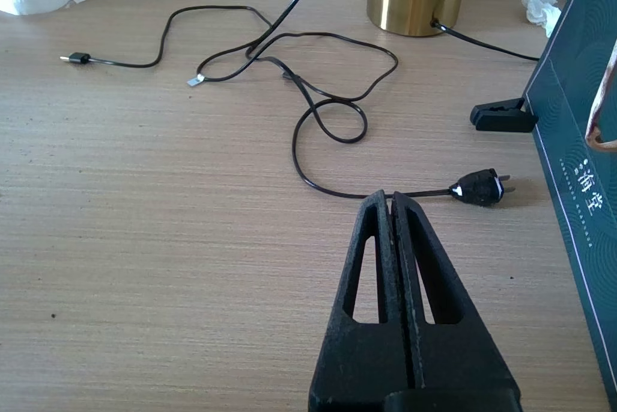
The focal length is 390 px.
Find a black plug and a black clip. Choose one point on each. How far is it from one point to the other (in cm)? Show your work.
Black plug: at (79, 58), depth ~ 44.6 cm
Black clip: at (500, 116), depth ~ 42.0 cm
Difference in the image plane ~ 48.7 cm
Depth difference = 44.6 - 42.0 = 2.6 cm
Straight-line distance = sqrt(difference in the image plane**2 + depth difference**2) = sqrt(48.7**2 + 2.6**2) = 48.8 cm
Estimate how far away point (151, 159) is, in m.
0.380
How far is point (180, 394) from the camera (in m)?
0.265
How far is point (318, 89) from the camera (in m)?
0.447
